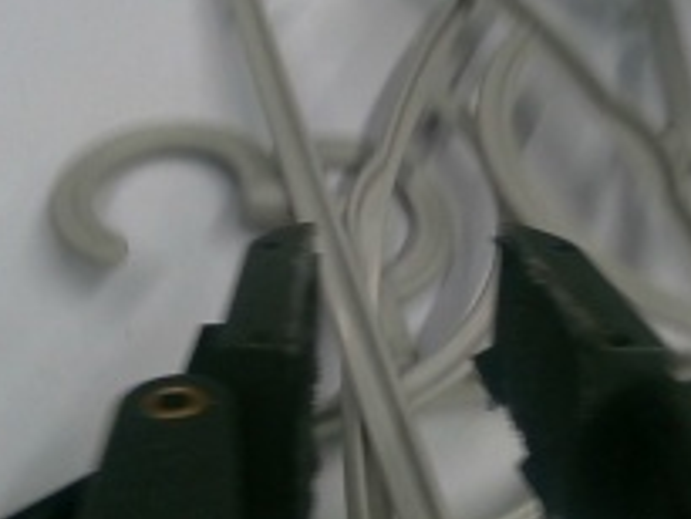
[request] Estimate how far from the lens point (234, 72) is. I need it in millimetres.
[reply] 256 mm
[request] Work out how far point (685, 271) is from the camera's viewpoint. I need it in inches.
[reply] 9.1 in
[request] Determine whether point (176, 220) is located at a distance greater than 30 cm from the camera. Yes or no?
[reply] no
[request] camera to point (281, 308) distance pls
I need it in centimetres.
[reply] 8.6 cm
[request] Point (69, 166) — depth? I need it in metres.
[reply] 0.223 m
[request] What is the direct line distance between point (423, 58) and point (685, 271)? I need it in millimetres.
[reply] 116 mm
